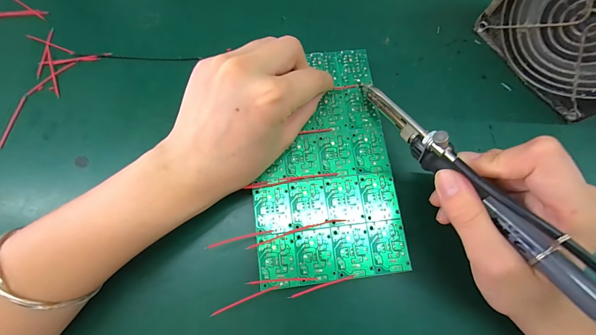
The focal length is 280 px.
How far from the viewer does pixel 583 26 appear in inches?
7.69

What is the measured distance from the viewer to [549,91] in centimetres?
23.7

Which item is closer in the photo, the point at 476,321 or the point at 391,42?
the point at 476,321

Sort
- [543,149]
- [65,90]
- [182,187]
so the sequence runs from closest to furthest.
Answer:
[543,149], [182,187], [65,90]

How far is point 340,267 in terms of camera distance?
0.19 m

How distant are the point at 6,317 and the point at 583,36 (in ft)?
1.27

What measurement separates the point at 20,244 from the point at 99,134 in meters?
0.10

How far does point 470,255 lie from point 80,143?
10.94 inches

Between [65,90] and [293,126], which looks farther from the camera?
[65,90]

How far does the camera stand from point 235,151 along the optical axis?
0.16m

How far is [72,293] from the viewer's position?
160mm

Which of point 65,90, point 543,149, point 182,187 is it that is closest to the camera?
point 543,149

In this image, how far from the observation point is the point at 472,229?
14.8 centimetres

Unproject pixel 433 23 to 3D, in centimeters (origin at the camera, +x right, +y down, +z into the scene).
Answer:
(12.7, -13.4, 26.4)

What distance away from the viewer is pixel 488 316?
0.609ft

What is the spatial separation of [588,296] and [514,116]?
0.16 metres

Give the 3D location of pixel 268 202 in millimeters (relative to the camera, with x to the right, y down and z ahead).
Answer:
(-21, 25, 200)

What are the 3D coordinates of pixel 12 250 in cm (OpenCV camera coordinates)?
(-15.5, 4.5, 15.4)

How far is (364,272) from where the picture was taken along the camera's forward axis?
0.624 feet

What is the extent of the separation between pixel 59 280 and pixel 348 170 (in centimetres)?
18.4

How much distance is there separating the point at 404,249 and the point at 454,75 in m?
0.16

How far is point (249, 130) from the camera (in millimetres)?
154

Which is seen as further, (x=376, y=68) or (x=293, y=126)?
(x=376, y=68)
